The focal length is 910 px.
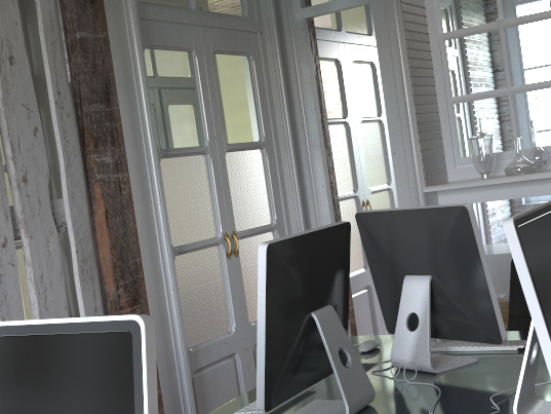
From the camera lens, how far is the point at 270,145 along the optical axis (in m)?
4.56

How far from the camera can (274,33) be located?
4.59 m

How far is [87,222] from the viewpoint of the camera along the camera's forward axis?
3.32 metres

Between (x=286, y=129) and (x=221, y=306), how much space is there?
1.04 m

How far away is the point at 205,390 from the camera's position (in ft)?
12.7

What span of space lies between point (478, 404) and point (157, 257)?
1.65m

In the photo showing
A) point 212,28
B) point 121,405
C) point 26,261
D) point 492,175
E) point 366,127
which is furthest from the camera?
point 366,127

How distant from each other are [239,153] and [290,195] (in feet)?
1.41

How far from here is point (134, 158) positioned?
3.53 meters

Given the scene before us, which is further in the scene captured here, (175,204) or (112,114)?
(175,204)

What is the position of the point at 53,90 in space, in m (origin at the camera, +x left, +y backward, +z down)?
(0.80, -3.24, -0.42)

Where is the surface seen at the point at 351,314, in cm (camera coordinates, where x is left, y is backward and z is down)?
(-41, -489, 58)

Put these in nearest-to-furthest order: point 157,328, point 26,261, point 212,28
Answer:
1. point 26,261
2. point 157,328
3. point 212,28

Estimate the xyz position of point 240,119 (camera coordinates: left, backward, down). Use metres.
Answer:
(0.17, -4.37, -0.42)

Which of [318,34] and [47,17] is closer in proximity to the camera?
[47,17]

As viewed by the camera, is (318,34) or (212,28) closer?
(212,28)

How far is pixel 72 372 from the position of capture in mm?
1266

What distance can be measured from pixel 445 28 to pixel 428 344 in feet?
7.95

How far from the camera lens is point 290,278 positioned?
2.24 metres

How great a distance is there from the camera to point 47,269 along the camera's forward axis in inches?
123

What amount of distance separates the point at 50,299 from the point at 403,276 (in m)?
1.22

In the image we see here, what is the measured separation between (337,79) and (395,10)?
1.00m

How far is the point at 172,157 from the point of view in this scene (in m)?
3.85
